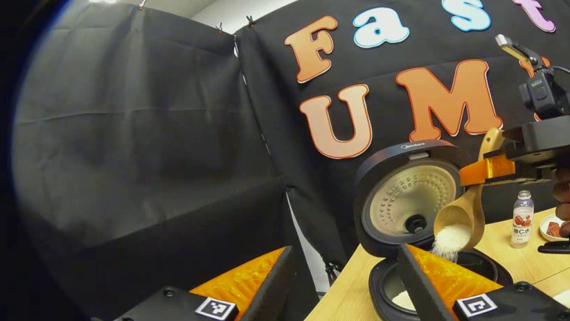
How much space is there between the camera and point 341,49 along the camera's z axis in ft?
2.631

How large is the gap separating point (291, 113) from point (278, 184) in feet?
1.333

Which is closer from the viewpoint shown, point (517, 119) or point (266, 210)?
point (517, 119)

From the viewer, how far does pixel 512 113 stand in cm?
43.5

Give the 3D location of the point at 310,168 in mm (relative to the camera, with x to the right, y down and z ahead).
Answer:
(124, 46, 1078)

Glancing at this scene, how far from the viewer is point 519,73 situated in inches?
14.91

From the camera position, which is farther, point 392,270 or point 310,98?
point 310,98

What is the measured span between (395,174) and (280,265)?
262 mm

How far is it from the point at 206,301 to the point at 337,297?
54.0 centimetres

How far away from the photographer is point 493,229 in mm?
474

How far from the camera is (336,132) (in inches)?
35.49

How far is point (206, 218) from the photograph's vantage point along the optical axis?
0.739 meters

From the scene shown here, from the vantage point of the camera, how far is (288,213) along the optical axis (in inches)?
44.43

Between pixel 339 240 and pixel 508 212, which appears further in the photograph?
pixel 339 240

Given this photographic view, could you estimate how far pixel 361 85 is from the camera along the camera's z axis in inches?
30.41

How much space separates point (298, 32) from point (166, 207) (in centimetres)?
100.5

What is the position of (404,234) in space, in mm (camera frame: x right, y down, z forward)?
(230, 173, 372)
